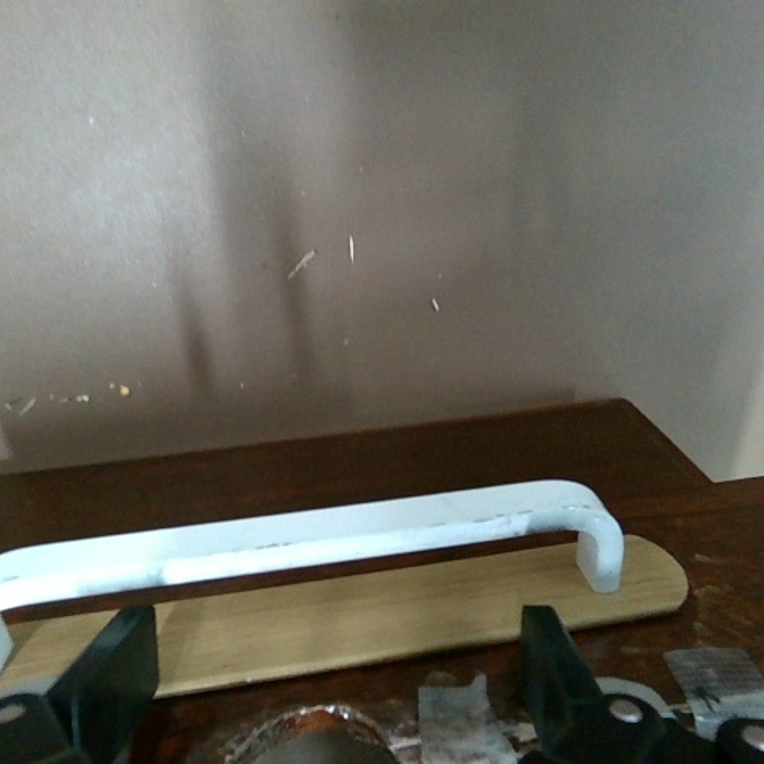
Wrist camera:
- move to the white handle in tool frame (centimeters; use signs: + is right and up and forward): [-6.9, 1.7, -0.9]
